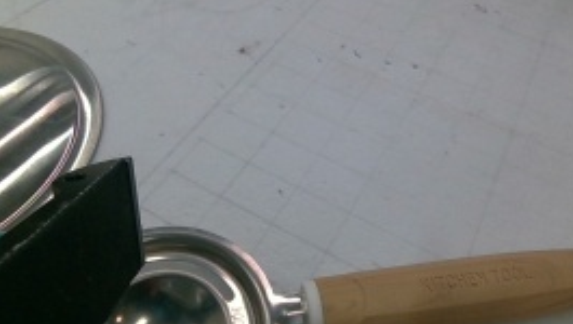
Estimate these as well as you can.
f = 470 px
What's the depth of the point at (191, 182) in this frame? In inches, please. 7.5 in
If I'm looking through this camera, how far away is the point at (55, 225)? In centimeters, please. 7.0 cm
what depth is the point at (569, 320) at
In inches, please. 6.2 in
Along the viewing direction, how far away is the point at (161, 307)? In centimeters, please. 15.4 cm
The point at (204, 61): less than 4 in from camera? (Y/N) N
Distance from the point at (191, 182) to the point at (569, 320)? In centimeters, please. 14.9 cm
